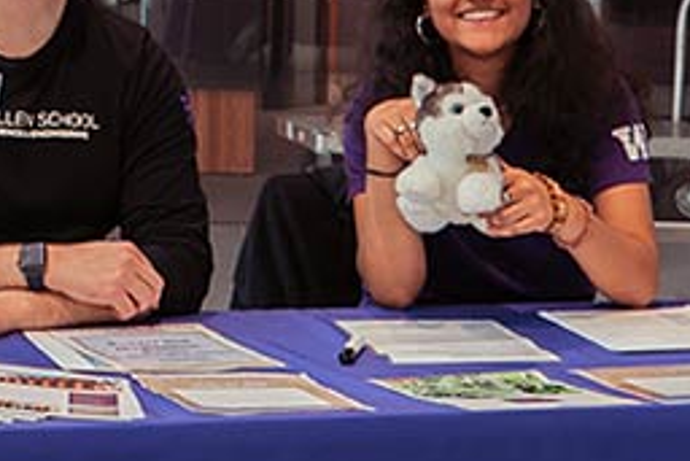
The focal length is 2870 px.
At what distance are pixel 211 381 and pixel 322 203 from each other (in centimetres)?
97

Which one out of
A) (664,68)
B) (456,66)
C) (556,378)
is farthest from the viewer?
(664,68)

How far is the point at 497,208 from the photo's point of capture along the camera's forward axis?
3324mm

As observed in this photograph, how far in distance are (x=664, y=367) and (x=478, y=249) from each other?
2.16ft

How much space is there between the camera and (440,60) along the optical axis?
3678 millimetres

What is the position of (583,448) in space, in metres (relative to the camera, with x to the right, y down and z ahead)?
(0.23, 0.21, 2.75)

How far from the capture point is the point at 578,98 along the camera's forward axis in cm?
366

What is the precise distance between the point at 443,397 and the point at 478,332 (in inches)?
18.3

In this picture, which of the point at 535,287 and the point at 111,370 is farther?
the point at 535,287

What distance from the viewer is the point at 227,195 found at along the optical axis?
9.66 metres

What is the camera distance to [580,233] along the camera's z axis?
3.47 meters

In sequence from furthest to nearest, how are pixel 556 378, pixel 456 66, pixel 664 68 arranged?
pixel 664 68 → pixel 456 66 → pixel 556 378

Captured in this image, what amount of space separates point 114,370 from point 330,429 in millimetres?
379

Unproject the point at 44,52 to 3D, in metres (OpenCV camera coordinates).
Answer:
(-0.38, -0.22, 3.61)

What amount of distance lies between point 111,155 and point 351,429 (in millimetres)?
1033

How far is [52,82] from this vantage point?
11.8ft

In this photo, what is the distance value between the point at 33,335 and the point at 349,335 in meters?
0.36

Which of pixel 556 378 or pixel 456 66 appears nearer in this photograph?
pixel 556 378

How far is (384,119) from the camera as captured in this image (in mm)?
3487

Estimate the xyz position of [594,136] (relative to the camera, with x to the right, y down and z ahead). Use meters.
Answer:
(0.32, -0.12, 3.68)

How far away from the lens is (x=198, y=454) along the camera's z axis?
265cm

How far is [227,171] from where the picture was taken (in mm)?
9859
